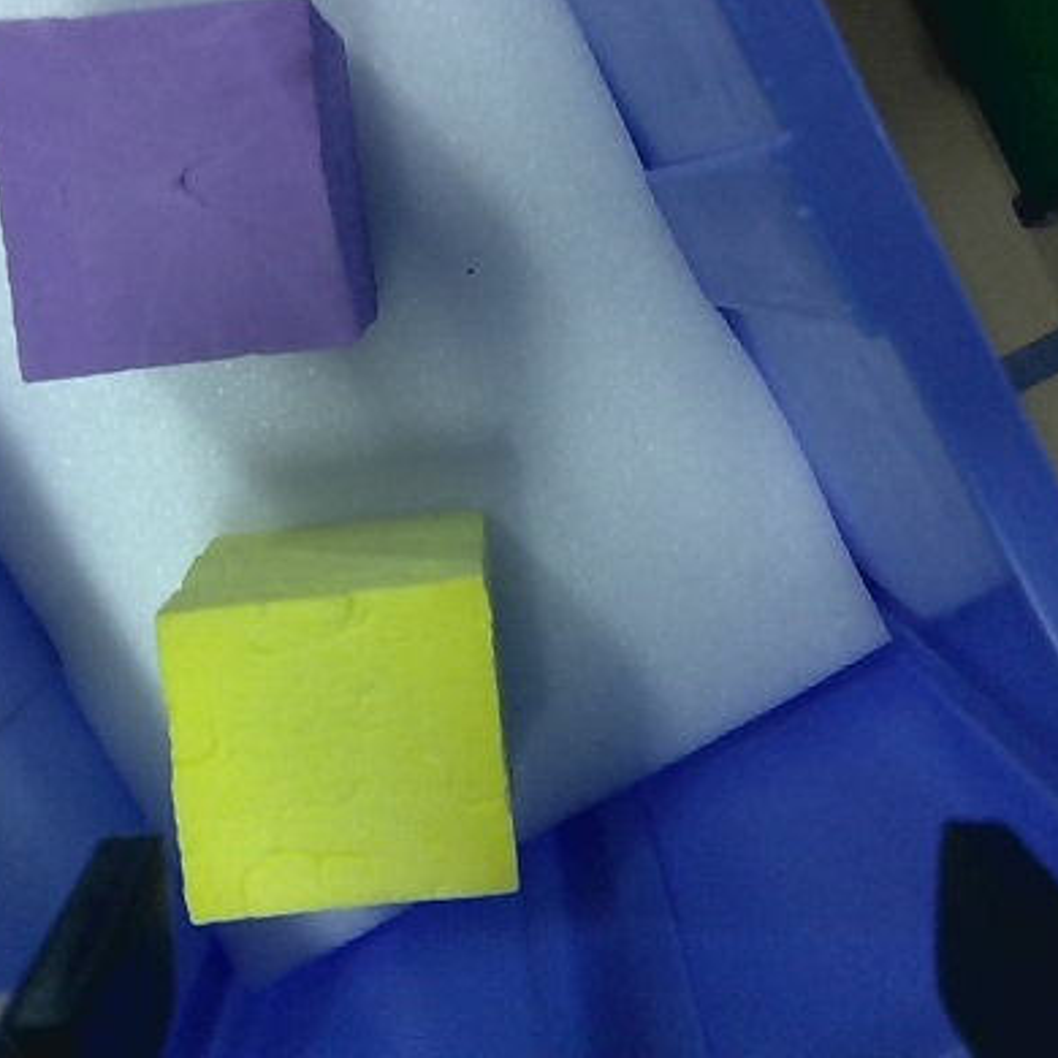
From where this photo was taken, how far away is the yellow block at column 337, row 717? Measure in millimetres. Tell me briefly. Answer: The distance between the lens and the yellow block at column 337, row 717 is 223 millimeters.
width of the yellow block at column 337, row 717? Measure in millimetres. Tell me briefly. Answer: The real width of the yellow block at column 337, row 717 is roughly 60 millimeters.
What is the depth value of the purple block at column 172, row 188? Measure in millimetres. Tell me briefly. Answer: Measured from the camera, the purple block at column 172, row 188 is 209 millimeters away.
